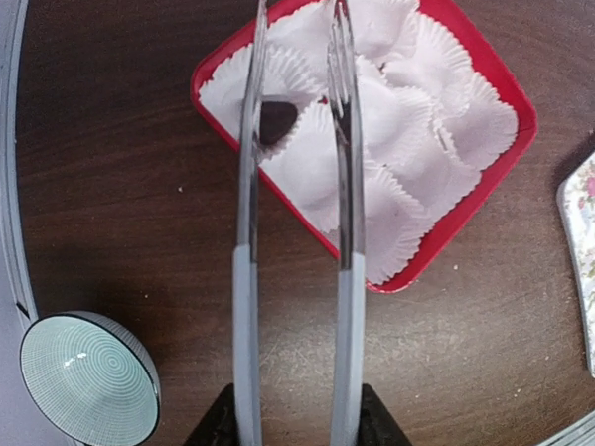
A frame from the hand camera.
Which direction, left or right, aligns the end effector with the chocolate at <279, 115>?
left
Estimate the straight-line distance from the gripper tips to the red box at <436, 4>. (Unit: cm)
26.1
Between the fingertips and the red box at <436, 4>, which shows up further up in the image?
the red box at <436, 4>
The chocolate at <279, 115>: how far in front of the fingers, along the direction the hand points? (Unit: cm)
16.1
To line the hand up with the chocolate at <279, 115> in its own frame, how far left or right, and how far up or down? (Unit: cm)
left by 1.2, up by 6.6
